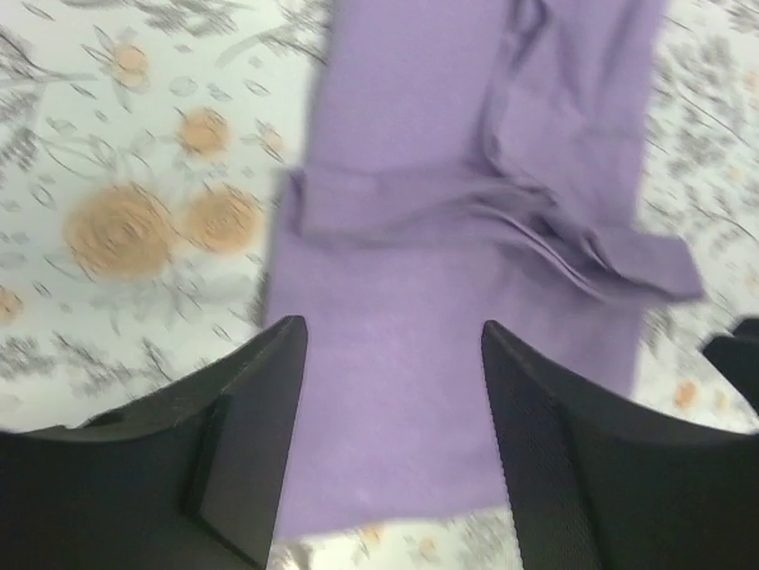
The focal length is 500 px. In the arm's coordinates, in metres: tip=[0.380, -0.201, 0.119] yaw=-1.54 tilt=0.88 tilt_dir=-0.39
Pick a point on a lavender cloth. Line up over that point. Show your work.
Lavender cloth: pixel (464, 194)
Where the gripper would land: (299, 290)
Error right in the picture ~ 0.078 m
Error up in the picture ~ 0.048 m
Picture right, in the arm's axes = (cos(yaw), sin(yaw)) = (cos(-1.54), sin(-1.54)) = (0.031, -1.000)
Picture up, in the arm's axes = (-sin(yaw), cos(yaw)) = (1.000, 0.031)
Move = error right * picture right + error up * picture up = 0.078 * (0.031, -1.000) + 0.048 * (1.000, 0.031) = (0.050, -0.077) m
Goal = tip + move = (0.380, -0.201) + (0.050, -0.077) = (0.430, -0.278) m
Length of the move = sqrt(0.050**2 + (-0.077)**2) = 0.092 m
Lined up before moving (within 0.02 m)? 0.092 >= 0.02, so no
